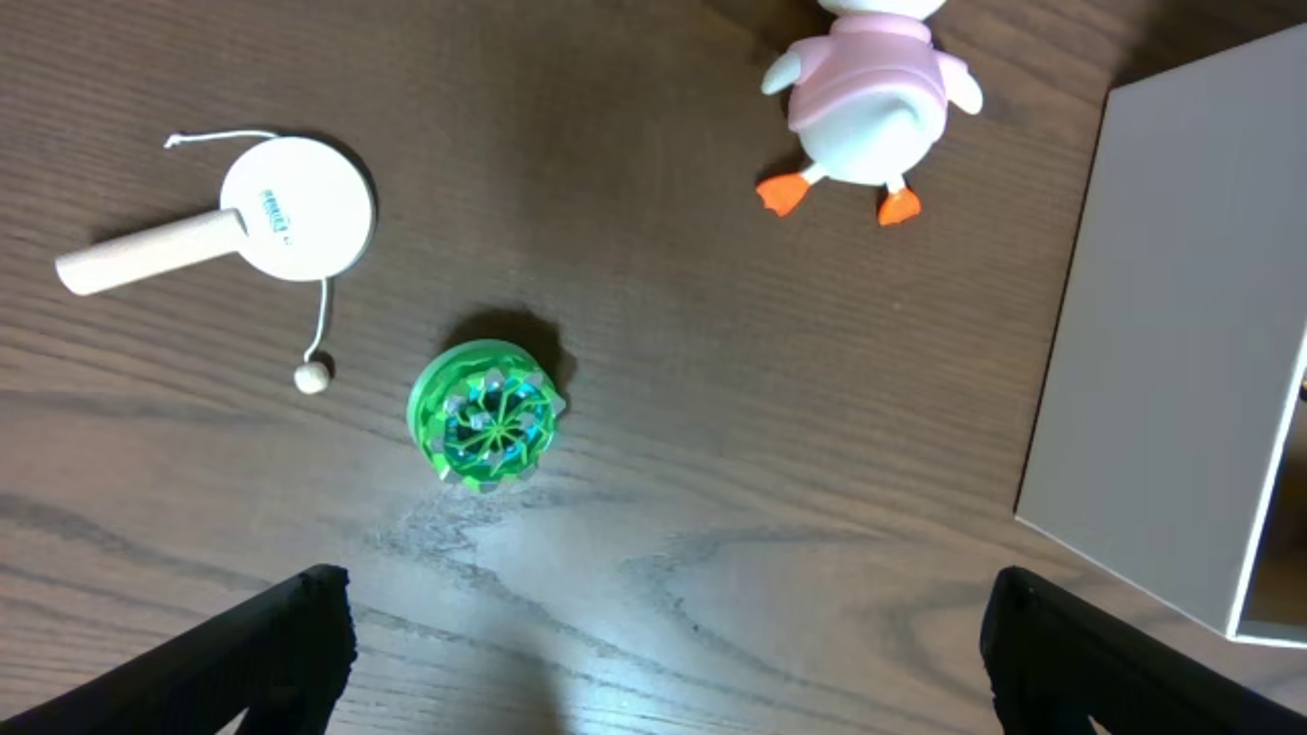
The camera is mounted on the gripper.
Does the green toy at column 487, row 405 measure less than 0.03 m from side to side?
Answer: no
